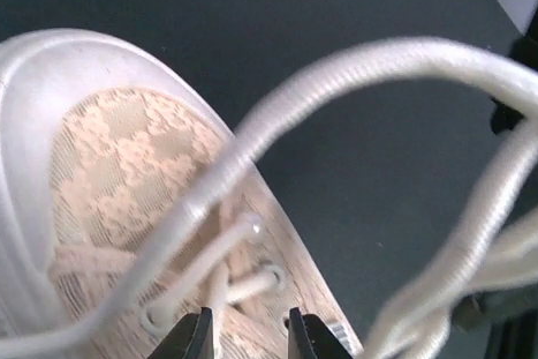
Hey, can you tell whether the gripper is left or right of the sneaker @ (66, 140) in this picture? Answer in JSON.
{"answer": "right"}

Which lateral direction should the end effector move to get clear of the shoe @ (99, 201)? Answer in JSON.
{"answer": "right"}

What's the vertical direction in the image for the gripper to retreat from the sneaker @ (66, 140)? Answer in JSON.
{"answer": "down"}

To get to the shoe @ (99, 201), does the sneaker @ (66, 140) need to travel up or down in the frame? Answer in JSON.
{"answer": "down"}

